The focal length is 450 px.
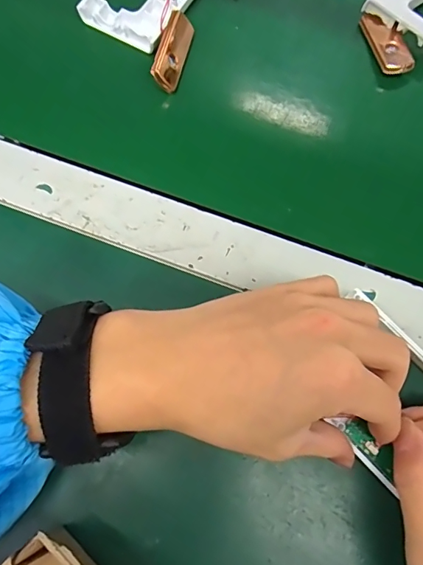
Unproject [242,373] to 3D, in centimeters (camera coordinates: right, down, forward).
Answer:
(1.2, 3.6, 18.1)

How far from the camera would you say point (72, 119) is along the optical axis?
1.949ft

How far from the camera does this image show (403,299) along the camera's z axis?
0.897 ft

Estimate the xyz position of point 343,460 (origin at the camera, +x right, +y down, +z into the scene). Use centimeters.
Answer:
(6.7, 9.0, 23.1)

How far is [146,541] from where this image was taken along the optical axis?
24.5cm

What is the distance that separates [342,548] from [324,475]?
3.5 cm

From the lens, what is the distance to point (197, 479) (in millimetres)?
254

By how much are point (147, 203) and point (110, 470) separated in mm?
159

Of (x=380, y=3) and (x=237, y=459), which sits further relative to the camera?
(x=380, y=3)

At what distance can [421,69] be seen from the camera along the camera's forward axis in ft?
1.071

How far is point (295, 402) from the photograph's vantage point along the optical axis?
0.180m

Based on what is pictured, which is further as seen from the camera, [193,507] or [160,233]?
[160,233]

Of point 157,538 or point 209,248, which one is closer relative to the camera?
point 157,538

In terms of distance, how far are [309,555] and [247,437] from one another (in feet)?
0.313

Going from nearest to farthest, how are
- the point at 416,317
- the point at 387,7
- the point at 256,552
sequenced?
the point at 256,552 → the point at 416,317 → the point at 387,7

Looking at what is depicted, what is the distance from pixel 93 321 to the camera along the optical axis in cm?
19.9

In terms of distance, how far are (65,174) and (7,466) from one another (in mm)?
185

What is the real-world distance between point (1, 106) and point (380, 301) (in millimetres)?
502

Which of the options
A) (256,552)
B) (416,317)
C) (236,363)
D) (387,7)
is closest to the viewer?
(236,363)

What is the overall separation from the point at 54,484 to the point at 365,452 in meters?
0.165

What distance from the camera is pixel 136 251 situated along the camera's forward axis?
28.2 cm

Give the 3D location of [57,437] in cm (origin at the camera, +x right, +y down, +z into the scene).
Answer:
(-6.2, 6.2, 18.6)

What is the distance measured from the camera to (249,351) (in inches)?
7.27
